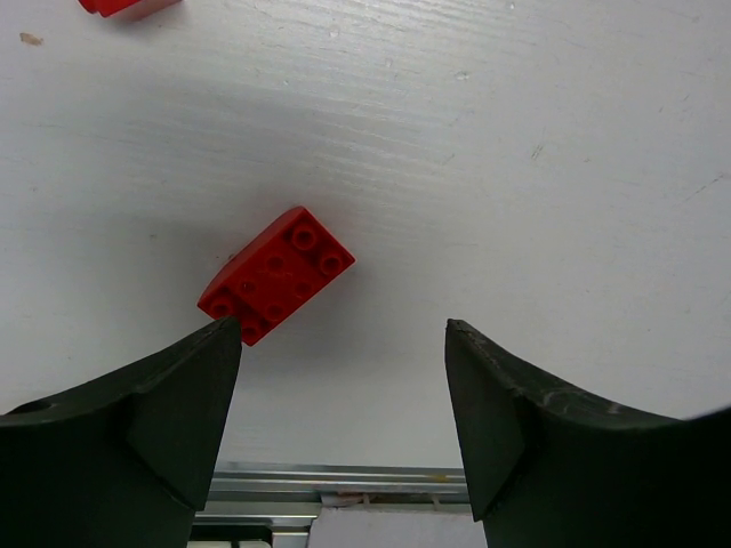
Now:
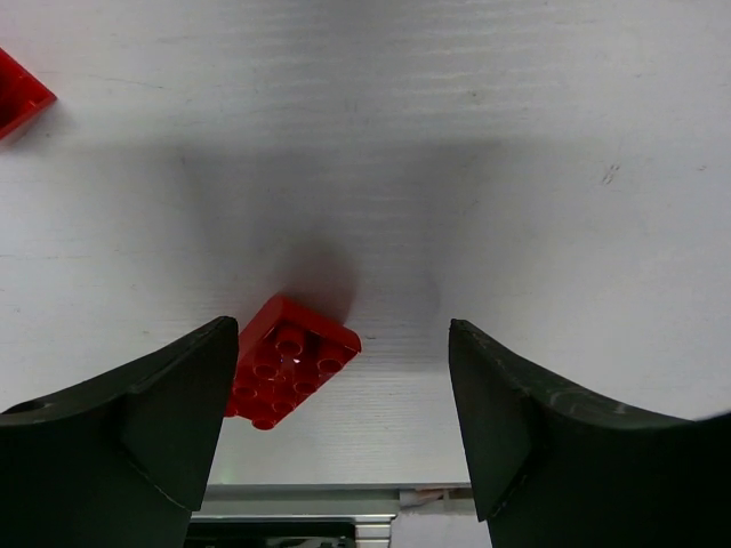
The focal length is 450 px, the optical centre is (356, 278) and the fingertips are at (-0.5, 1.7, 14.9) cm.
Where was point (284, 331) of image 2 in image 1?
[302, 226]
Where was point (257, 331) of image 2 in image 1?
[272, 232]
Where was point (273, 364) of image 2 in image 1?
[284, 257]
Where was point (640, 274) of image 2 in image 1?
[549, 241]
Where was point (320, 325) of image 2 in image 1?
[330, 231]
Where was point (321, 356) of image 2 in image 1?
[325, 255]
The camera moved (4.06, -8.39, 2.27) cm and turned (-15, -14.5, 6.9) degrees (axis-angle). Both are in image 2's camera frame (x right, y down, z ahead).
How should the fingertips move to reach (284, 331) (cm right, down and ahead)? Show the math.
Match in image 1: (302, 226)
Lens distortion: small
Corrected for the turn = (302, 226) rotated by (15, 14.5, -6.9) degrees = (403, 100)
Shift in y = 100 - 331 = -231 px
Pixels from centre = 100 - 278 = -178 px
Depth = (focal length × move down - pixels from centre × move ahead) / shift = (450 × (-8.39) - (-178) × 2.27) / (-231) = (-3775.5 - (-404.06)) / (-231) = -3371.44 / (-231) = 14.6 cm
Right of the camera = (x - centre x) × depth / focal length = (284 - 356) × 14.6 / 450 = -2.3 cm
Down from the camera = (y - centre y) × depth / focal length = (331 - 278) × 14.6 / 450 = 1.7 cm
From the fingertips = (right, down, depth) - fingertips = (-2.3, 1.7, 14.6) - (-0.5, 1.7, 14.9) = (-1.8, 0.0, -0.3) cm
Would the fingertips close on that exact spot? yes
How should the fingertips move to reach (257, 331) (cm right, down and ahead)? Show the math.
Match in image 1: (272, 232)
Lens distortion: small
Corrected for the turn = (272, 232) rotated by (15, 14.5, -6.9) degrees = (373, 112)
Shift in y = 112 - 331 = -219 px
Pixels from centre = 112 - 278 = -166 px
Depth = (focal length × move down - pixels from centre × move ahead) / shift = (450 × (-8.39) - (-166) × 2.27) / (-219) = (-3775.5 - (-376.82)) / (-219) = -3398.68 / (-219) = 15.5 cm
Right of the camera = (x - centre x) × depth / focal length = (257 - 356) × 15.5 / 450 = -3.4 cm
Down from the camera = (y - centre y) × depth / focal length = (331 - 278) × 15.5 / 450 = 1.8 cm
From the fingertips = (right, down, depth) - fingertips = (-3.4, 1.8, 15.5) - (-0.5, 1.7, 14.9) = (-2.9, 0.1, 0.6) cm
Would the fingertips close on that exact spot? maybe
